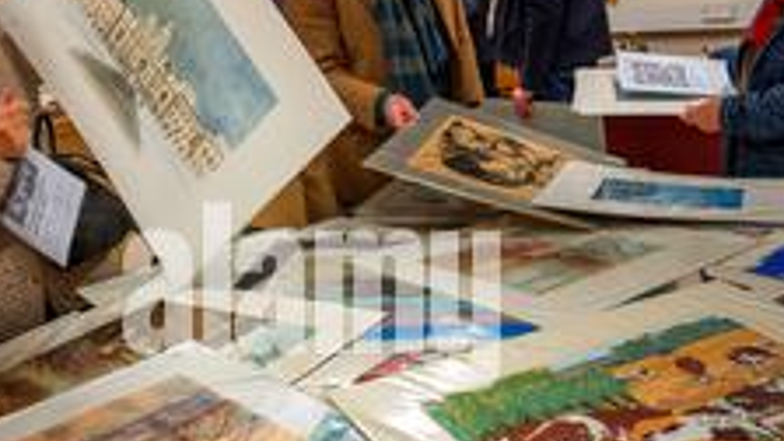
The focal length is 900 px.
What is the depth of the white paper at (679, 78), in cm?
145.1
